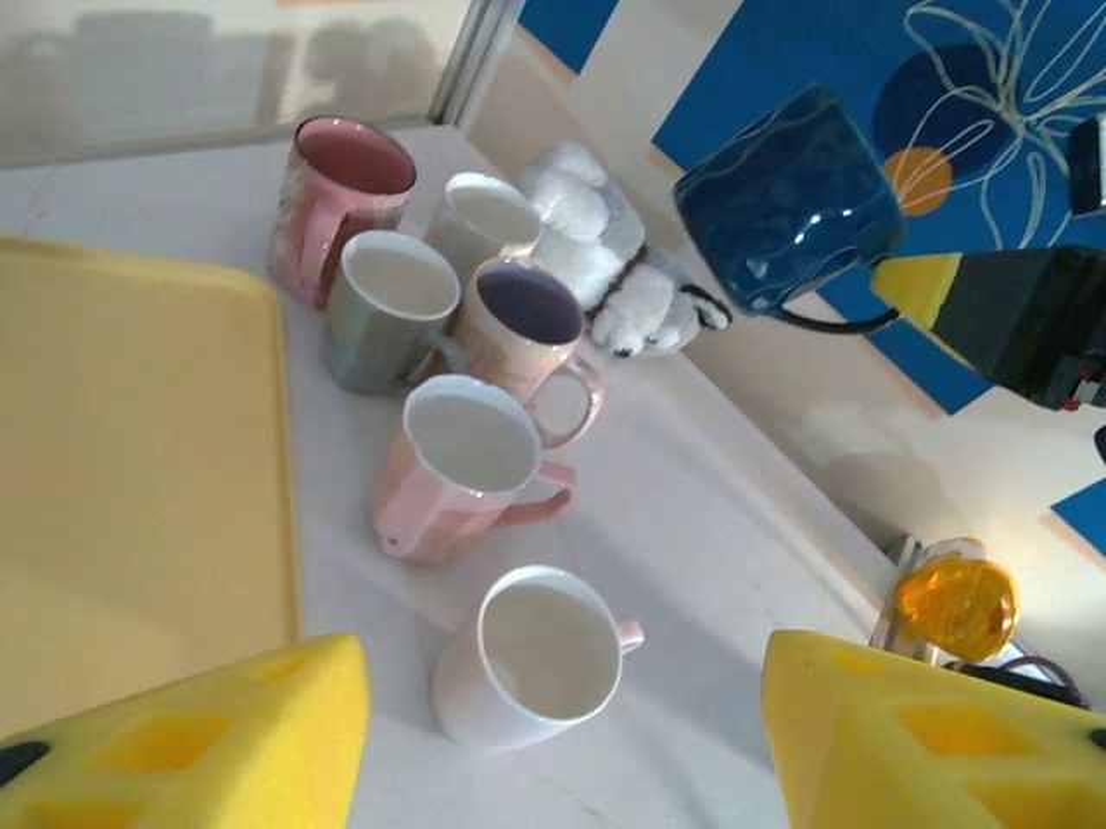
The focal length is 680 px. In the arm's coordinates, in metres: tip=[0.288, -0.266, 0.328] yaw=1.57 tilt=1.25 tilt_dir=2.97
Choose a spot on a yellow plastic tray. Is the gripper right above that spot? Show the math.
Yellow plastic tray: pixel (147, 534)
Spot straight below the gripper: below the image
Gap right in the image ≈ -0.104 m
Gap up in the image ≈ 0.171 m
Image right, in the arm's axes = (cos(yaw), sin(yaw)) = (cos(1.57), sin(1.57)) = (0.001, 1.000)
Image up, in the arm's axes = (-sin(yaw), cos(yaw)) = (-1.000, 0.001)
Move = gap right × image right + gap up × image up = -0.104 × (0.001, 1.000) + 0.171 × (-1.000, 0.001) = (-0.171, -0.104) m
Goal = tip + move = (0.288, -0.266) + (-0.171, -0.104) = (0.117, -0.370) m
Distance to move = √((-0.171)² + (-0.104)²) = 0.200 m
Lined up (within 0.02 m)? 0.200 ≥ 0.02, so no
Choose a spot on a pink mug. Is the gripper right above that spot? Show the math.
Pink mug: pixel (348, 197)
Spot straight below the gripper: below the image
Gap right in the image ≈ -0.064 m
Gap up in the image ≈ 0.379 m
Image right, in the arm's axes = (cos(yaw), sin(yaw)) = (cos(1.57), sin(1.57)) = (0.001, 1.000)
Image up, in the arm's axes = (-sin(yaw), cos(yaw)) = (-1.000, 0.001)
Move = gap right × image right + gap up × image up = -0.064 × (0.001, 1.000) + 0.379 × (-1.000, 0.001) = (-0.379, -0.064) m
Goal = tip + move = (0.288, -0.266) + (-0.379, -0.064) = (-0.091, -0.330) m
Distance to move = √((-0.379)² + (-0.064)²) = 0.384 m
Lined up (within 0.02 m)? 0.384 ≥ 0.02, so no
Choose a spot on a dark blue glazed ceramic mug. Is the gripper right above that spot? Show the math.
Dark blue glazed ceramic mug: pixel (792, 206)
Spot straight below the gripper: below the image
Gap right in the image ≈ 0.123 m
Gap up in the image ≈ 0.237 m
Image right, in the arm's axes = (cos(yaw), sin(yaw)) = (cos(1.57), sin(1.57)) = (0.001, 1.000)
Image up, in the arm's axes = (-sin(yaw), cos(yaw)) = (-1.000, 0.001)
Move = gap right × image right + gap up × image up = 0.123 × (0.001, 1.000) + 0.237 × (-1.000, 0.001) = (-0.237, 0.123) m
Goal = tip + move = (0.288, -0.266) + (-0.237, 0.123) = (0.051, -0.143) m
Distance to move = √((-0.237)² + 0.123²) = 0.267 m
Lined up (within 0.02 m)? 0.267 ≥ 0.02, so no
